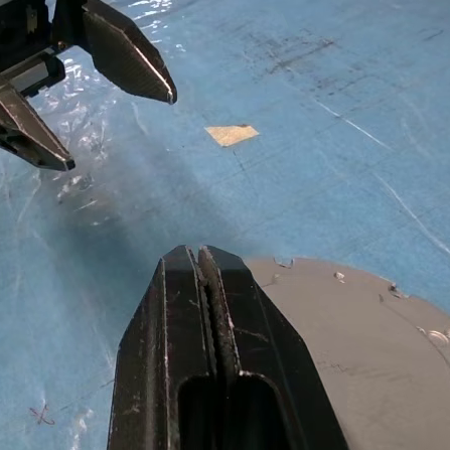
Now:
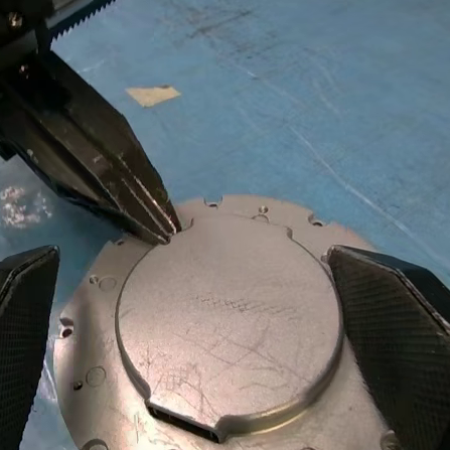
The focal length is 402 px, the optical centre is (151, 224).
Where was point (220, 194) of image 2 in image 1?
[299, 243]
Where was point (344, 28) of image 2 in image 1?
[439, 59]
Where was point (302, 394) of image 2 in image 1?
out of view
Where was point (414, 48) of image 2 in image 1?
out of view
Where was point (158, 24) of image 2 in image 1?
[237, 58]
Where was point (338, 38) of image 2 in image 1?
[431, 71]
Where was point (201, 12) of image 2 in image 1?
[282, 44]
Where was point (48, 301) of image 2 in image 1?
on the gripper
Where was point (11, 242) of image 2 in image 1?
[98, 279]
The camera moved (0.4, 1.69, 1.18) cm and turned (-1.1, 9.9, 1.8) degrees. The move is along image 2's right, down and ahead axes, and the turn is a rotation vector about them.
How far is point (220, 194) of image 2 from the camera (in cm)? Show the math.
Match in image 1: (299, 243)
Lens distortion: small
Without the rotation = (299, 243) rotated by (1.1, -9.9, -1.8) degrees = (224, 231)
Disparity in y = 231 - 194 = 37 px
Pixels from centre = 231 - 224 = 7 px
Depth = (focal length · move down - pixels from centre · move ahead) / disparity = (402 · 1.69 - 7 · 1.18) / 37 = (679.38 - 8.26) / 37 = 671.12 / 37 = 18.1 cm
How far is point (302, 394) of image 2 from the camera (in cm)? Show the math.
Match in image 1: out of view, so can't triangulate
Depth ≈ 8.1 cm
